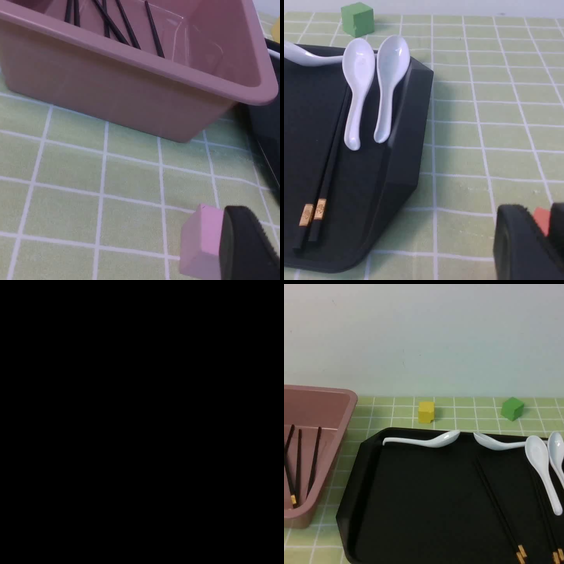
The estimated depth of the point at (518, 103) from the camera is 388 millimeters.
The depth of the point at (385, 235) is 259 millimeters.
Of the point at (400, 14) and the point at (378, 67), the camera is closer to the point at (378, 67).
The estimated distance from the point at (385, 235) to the point at (400, 14) is 383 millimeters.
For the point at (355, 227) versus the point at (487, 54), closer to the camera is the point at (355, 227).
Measured point to point, the point at (487, 54) and the point at (355, 227) are 299 millimeters apart.
The point at (378, 67) and the point at (335, 122) are 88 millimeters apart.
